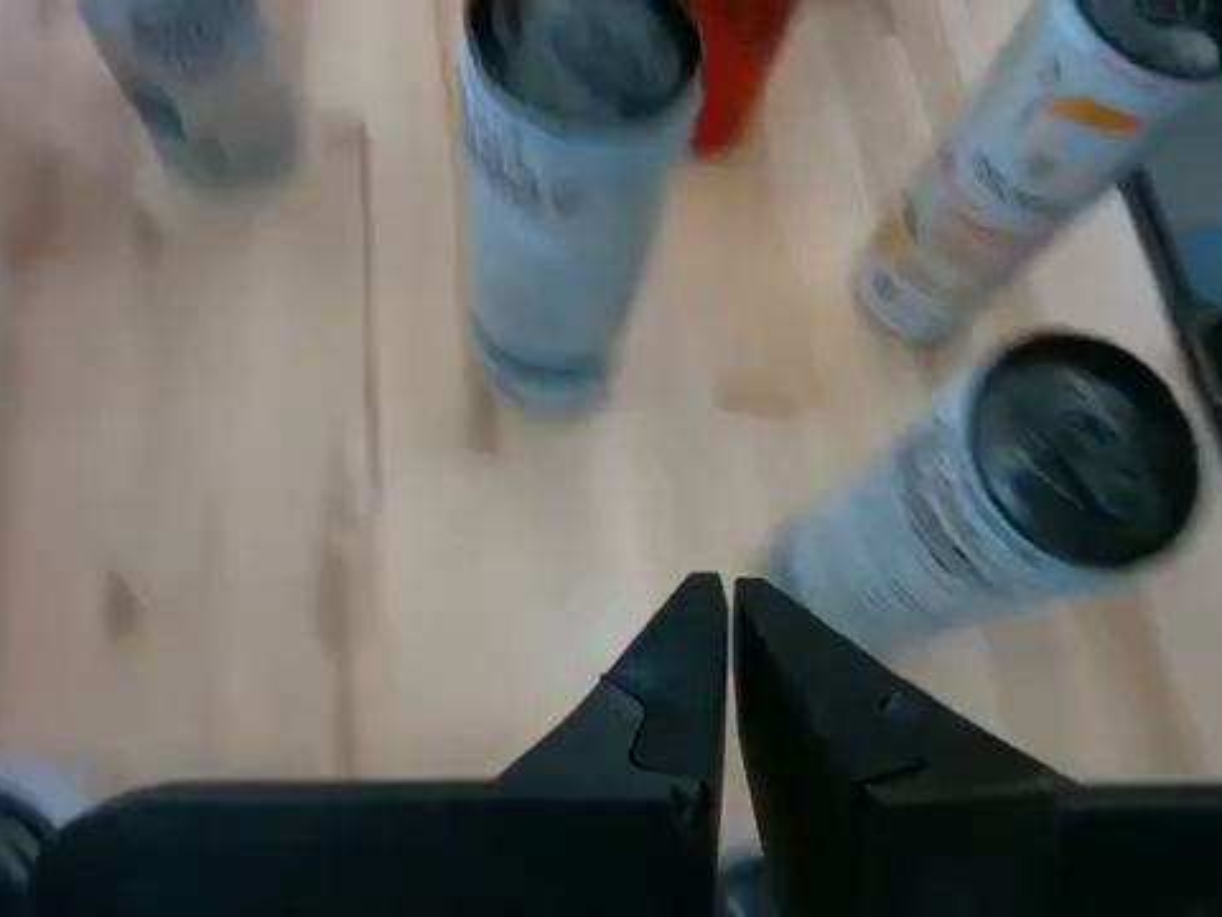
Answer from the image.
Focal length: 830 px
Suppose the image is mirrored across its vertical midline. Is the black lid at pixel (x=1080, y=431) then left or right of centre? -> Left.
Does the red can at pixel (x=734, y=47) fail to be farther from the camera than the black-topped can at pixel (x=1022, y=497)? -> No.
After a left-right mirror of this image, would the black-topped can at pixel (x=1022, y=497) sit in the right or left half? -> Left.
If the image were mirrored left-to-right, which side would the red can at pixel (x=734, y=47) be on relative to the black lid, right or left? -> Right.
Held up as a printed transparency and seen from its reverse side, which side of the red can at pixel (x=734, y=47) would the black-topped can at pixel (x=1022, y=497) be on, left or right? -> Left.
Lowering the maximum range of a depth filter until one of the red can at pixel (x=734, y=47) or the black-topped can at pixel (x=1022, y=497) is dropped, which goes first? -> The red can.
